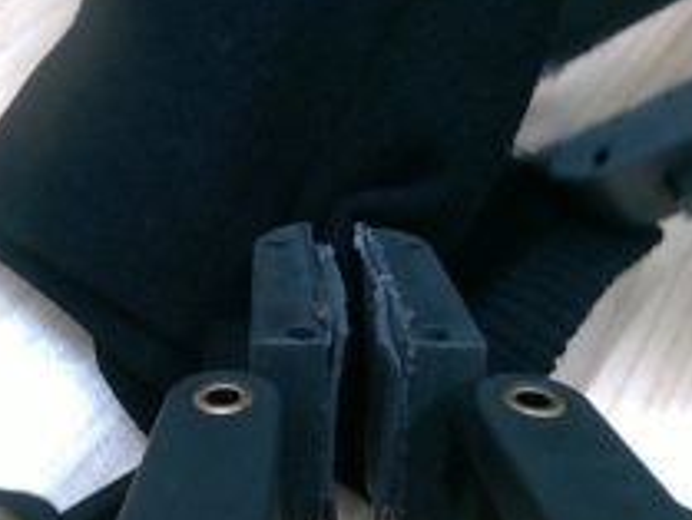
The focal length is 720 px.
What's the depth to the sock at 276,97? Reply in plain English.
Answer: I'd estimate 0.097 m.
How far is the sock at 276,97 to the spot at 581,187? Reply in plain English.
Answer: Close to 0.046 m.
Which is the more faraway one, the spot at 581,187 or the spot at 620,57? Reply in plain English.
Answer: The spot at 620,57 is farther.
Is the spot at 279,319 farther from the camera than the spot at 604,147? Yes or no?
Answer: No.
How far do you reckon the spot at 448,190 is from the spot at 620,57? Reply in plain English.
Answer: It comes to 0.098 m.
